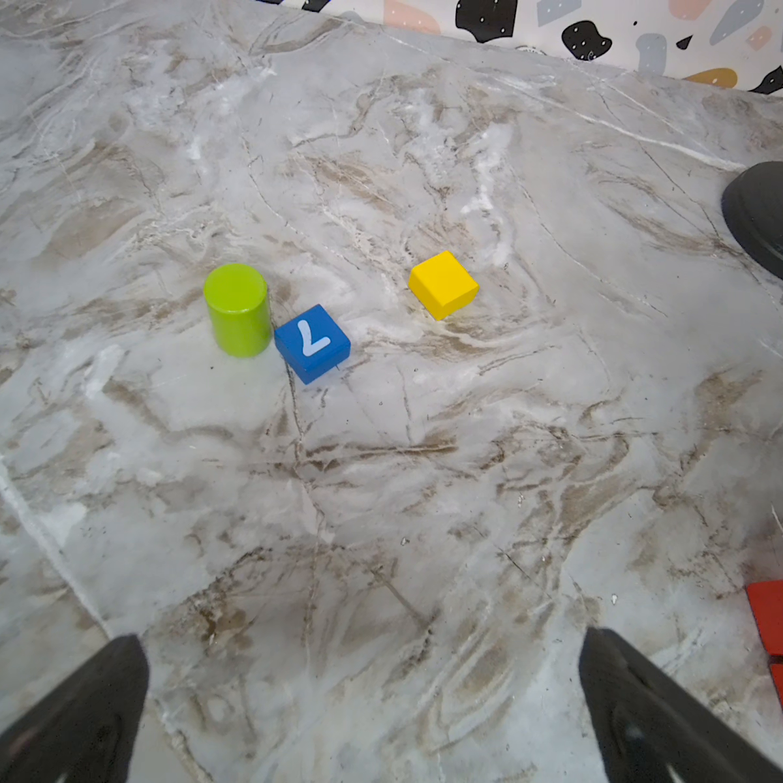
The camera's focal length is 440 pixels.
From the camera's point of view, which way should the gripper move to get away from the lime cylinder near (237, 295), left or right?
right
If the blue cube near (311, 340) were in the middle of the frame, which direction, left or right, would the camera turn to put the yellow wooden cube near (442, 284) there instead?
right
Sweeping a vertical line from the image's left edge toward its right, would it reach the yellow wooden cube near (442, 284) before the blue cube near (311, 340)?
no
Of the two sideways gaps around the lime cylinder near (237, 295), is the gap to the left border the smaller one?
yes
